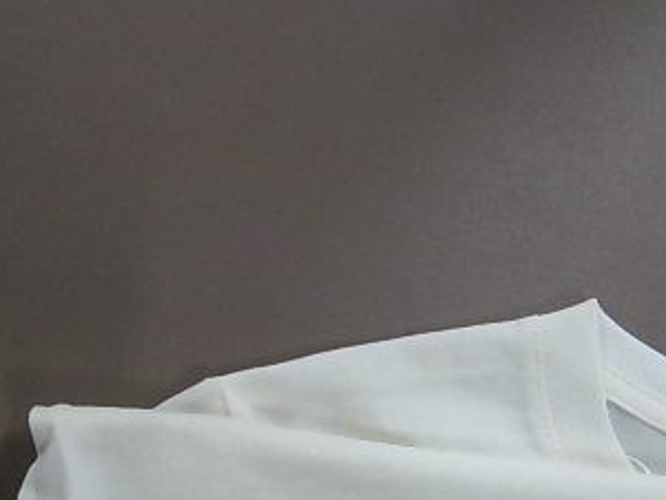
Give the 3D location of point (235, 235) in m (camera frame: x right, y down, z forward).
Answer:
(-0.032, -0.005, 0.333)

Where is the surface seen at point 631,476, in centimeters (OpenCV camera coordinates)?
(9.5, 7.3, 33.5)

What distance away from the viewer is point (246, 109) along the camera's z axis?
349 millimetres

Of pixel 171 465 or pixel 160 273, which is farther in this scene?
pixel 160 273

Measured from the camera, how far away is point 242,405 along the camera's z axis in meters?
0.314

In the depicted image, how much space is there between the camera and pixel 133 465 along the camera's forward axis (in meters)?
0.297

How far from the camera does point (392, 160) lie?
355 millimetres

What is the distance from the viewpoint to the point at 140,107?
34.0cm

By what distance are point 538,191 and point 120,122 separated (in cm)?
14.4

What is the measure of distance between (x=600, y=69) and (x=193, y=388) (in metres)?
0.190

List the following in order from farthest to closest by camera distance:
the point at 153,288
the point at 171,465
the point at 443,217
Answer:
the point at 443,217
the point at 153,288
the point at 171,465

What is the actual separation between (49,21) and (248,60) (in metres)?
0.068

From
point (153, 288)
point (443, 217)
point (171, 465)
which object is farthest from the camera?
point (443, 217)

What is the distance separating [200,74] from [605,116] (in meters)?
0.145

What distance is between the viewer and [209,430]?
0.305 m

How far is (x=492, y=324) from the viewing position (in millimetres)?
343

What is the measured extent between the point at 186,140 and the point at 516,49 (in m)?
0.125

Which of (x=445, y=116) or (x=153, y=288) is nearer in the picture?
(x=153, y=288)

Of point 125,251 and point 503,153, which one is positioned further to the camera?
point 503,153

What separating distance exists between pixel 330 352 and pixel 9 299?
0.102m

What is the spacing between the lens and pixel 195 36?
0.353 meters

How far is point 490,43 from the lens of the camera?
37.9 cm

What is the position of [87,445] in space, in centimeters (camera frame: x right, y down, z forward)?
(-7.2, 5.8, 29.6)
